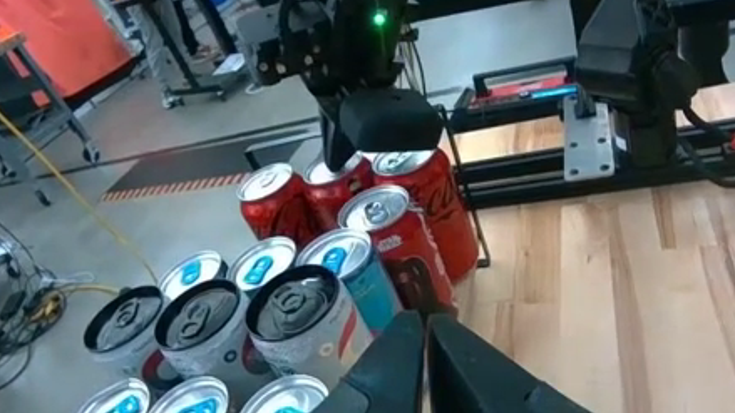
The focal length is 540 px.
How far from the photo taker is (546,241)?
0.541 m

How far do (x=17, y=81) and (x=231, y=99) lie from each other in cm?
157.0

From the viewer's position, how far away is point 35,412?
202.4 cm

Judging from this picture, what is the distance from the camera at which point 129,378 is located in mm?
311

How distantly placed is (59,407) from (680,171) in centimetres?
221.5

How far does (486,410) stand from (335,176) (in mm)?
392

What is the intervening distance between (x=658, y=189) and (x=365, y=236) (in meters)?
0.356

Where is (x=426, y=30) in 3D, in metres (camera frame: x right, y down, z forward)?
(0.388, -1.159, 3.657)

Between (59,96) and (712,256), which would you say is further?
(59,96)

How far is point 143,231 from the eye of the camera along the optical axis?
9.512 feet

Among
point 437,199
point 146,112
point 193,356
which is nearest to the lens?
point 193,356

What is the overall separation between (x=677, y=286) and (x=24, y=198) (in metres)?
4.549

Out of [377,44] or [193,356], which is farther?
[377,44]

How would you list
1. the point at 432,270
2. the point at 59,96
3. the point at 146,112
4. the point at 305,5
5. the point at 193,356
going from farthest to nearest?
the point at 146,112
the point at 59,96
the point at 432,270
the point at 305,5
the point at 193,356

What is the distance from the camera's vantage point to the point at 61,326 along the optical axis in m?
2.464

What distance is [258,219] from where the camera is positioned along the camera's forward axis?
474mm

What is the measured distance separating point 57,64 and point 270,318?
5.117 m

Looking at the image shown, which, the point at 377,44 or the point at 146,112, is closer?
the point at 377,44

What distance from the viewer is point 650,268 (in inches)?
18.38

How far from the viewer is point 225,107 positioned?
13.253 feet

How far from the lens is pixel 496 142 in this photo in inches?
28.09

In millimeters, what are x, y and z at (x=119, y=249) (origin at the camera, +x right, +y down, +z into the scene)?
(-1297, 229, 2837)

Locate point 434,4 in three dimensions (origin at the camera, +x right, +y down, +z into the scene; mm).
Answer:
(112, -338, 926)
